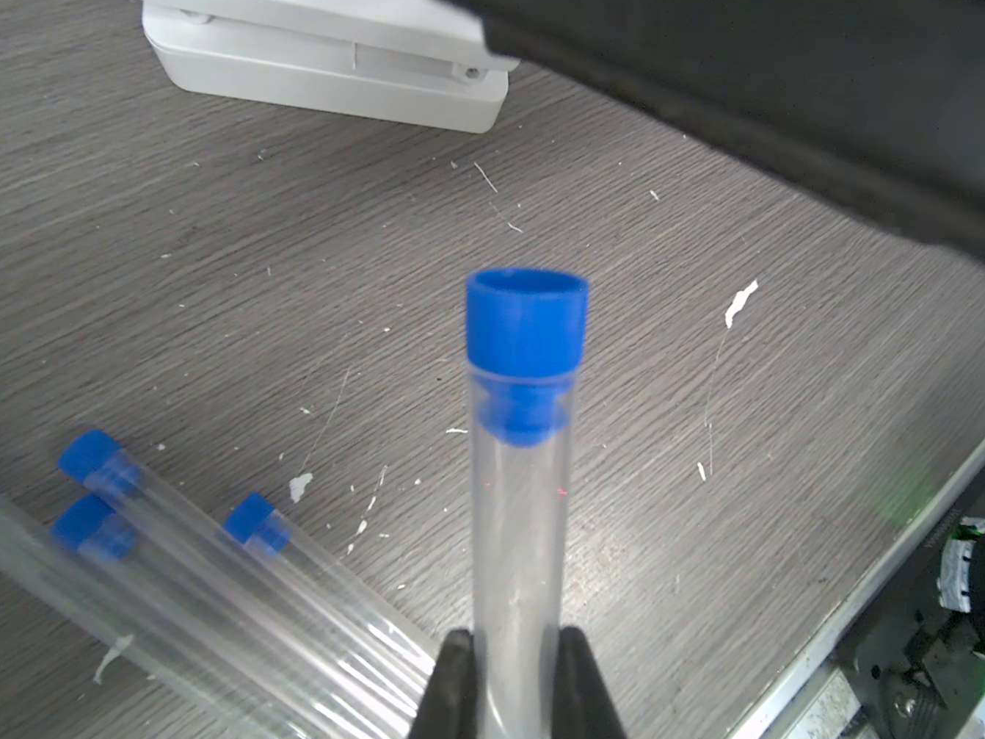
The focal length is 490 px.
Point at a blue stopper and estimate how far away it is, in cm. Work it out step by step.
Pixel: (255, 523)
Opposite edges: (237, 506), (281, 550)
Apparent span = √((281 − 237)² + (550 − 506)²) = 62 px
Actual span ≈ 2.2 cm
Distance = focal length × actual span ÷ apparent span = 490 × 2.2 ÷ 62 = 17.4 cm
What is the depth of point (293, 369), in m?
0.197
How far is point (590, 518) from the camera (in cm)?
22.5
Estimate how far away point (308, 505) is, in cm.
19.1
